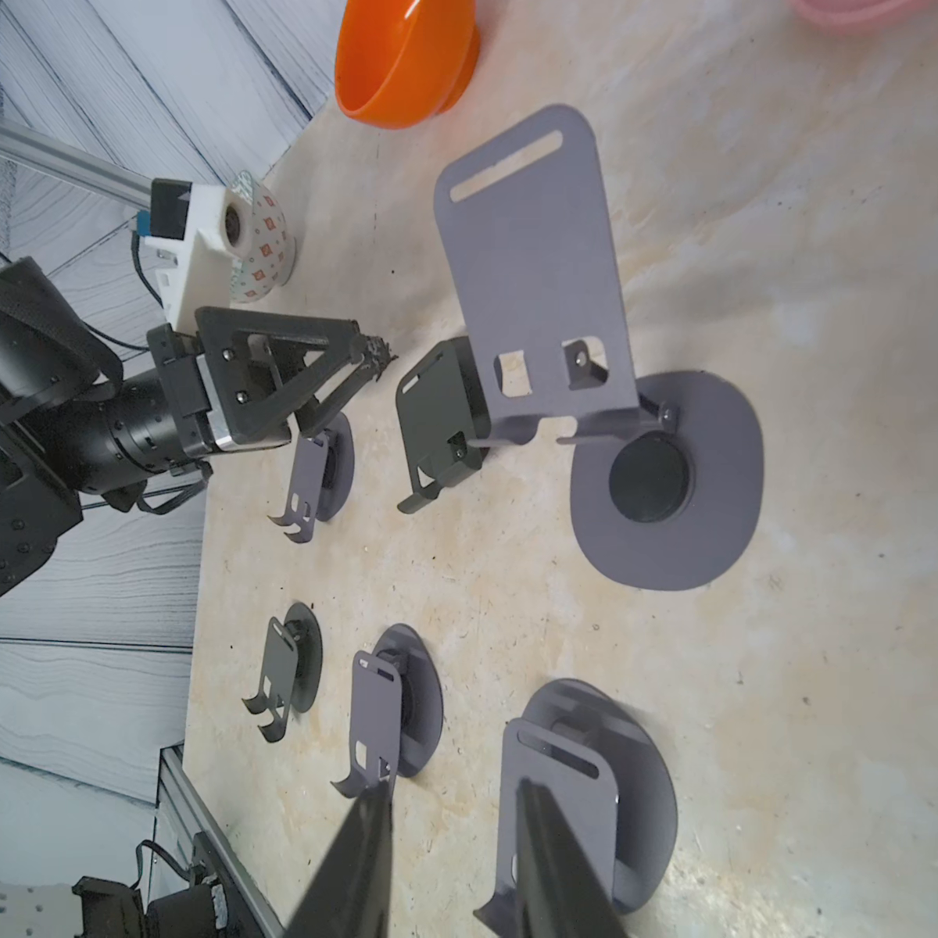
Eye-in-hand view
Test item: indicate whether the dark grey phone stand @ <291, 639> is located left or right of the gripper. Answer in a sentence.
Answer:
The dark grey phone stand @ <291, 639> lies to the gripper's left.
Forward distance along the tool axis, fingertips to the dark grey phone stand @ <291, 639> in millimetres? Answer in a sentence.
Answer:
In the gripper's forward direction, the gap from the tips to the dark grey phone stand @ <291, 639> measures 268 millimeters.
tcp to the grey-purple folding metal phone stand @ <667, 467> along the approach axis, how far
Measure in millimetres. Answer in a sentence.
Answer:
Moving straight along its axis, the tool tip reaches the level of the grey-purple folding metal phone stand @ <667, 467> after 129 millimeters.
What side-to-side motion aligns the claw with the grey-purple folding metal phone stand @ <667, 467> in millimetres? Answer in a sentence.
Answer:
Laterally, the grey-purple folding metal phone stand @ <667, 467> lies away from the gripper tips by 82 millimeters to the right.
Identify whether the orange bowl @ <406, 47> is left or right of the gripper in the image. Answer in a sentence.
Answer:
Compared with the jaws, the orange bowl @ <406, 47> is off to the left.
